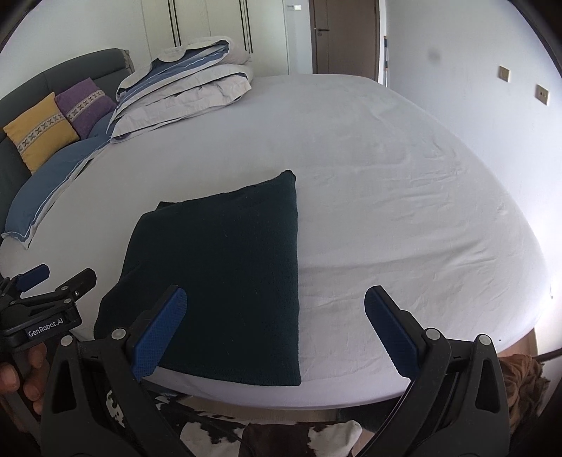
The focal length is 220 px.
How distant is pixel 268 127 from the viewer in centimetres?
53.4

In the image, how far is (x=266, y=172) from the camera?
0.397m

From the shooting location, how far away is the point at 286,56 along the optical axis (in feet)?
5.577

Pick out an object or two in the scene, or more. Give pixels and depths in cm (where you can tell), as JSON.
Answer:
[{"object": "white bed sheet", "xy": [404, 197], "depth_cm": 32.3}, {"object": "cowhide rug", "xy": [281, 436]}]

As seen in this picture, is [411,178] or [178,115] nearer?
[411,178]

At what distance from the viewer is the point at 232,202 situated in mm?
332

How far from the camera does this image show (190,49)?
58.6cm

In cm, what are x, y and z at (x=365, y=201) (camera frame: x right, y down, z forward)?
(13.7, -4.1, 32.5)

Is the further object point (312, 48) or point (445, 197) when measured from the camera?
point (312, 48)

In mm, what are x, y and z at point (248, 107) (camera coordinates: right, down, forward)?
(-104, -411, 667)

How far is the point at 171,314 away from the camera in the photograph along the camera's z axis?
0.091m

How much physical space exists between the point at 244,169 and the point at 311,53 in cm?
231.9

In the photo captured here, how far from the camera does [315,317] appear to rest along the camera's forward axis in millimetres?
221

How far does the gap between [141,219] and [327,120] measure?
1.692 feet

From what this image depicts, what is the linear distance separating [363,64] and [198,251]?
2746mm

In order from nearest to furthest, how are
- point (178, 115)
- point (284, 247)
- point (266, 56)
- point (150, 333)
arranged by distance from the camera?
point (150, 333) → point (284, 247) → point (178, 115) → point (266, 56)

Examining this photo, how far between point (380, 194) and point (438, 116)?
1.634 meters

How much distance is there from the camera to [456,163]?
382 millimetres
